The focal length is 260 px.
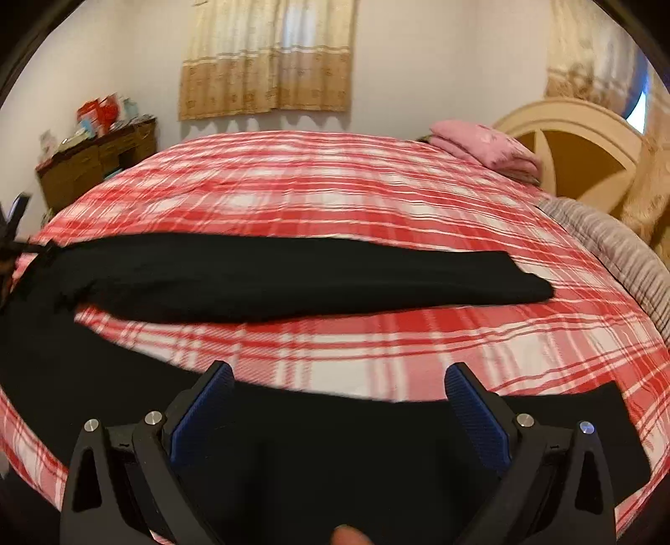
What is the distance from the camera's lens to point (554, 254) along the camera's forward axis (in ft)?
1.180

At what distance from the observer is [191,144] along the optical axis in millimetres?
911

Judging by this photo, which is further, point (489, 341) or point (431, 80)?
point (431, 80)

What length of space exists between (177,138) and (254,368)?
2.520 m

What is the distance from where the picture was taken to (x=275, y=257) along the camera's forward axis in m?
0.268

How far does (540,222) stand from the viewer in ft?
1.568

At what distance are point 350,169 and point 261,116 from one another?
5.676ft

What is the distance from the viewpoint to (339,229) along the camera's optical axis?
1.097ft

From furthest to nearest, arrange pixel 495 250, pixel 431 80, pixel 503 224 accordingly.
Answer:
1. pixel 431 80
2. pixel 503 224
3. pixel 495 250

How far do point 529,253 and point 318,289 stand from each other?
37.3 centimetres

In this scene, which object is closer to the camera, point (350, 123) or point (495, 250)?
point (495, 250)

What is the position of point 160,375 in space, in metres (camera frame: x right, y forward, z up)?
(-0.128, 0.149, -0.063)

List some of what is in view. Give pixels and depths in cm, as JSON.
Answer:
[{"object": "red-and-white plaid bedspread", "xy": [335, 201], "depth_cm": 40.3}, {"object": "black knit pants", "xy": [293, 277], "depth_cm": 23.7}]

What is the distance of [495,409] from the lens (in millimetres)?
68

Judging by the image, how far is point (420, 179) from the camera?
0.560 meters

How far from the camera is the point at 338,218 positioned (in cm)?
35.7

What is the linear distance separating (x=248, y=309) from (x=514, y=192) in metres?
0.851

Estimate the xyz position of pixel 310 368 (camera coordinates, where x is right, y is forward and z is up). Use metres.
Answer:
(-0.018, 0.176, -0.056)
